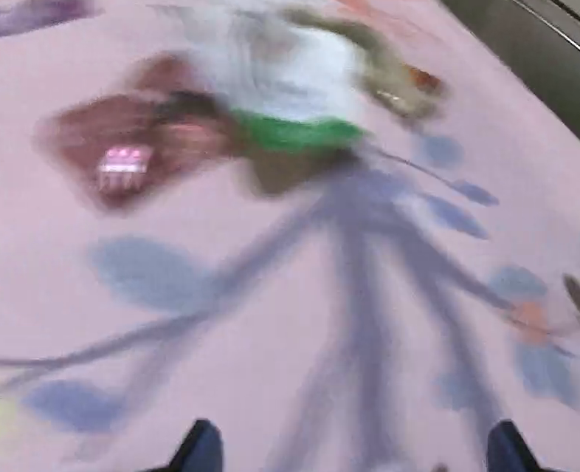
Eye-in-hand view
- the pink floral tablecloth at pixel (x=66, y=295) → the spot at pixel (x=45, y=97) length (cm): 10.9
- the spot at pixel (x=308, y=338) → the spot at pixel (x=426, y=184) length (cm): 11.5
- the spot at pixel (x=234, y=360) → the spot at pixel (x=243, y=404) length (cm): 1.5
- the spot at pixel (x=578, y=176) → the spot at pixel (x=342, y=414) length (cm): 28.8
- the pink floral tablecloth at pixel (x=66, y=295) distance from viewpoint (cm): 13.3
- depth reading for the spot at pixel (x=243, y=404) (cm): 13.1
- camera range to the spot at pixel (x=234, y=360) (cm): 13.8
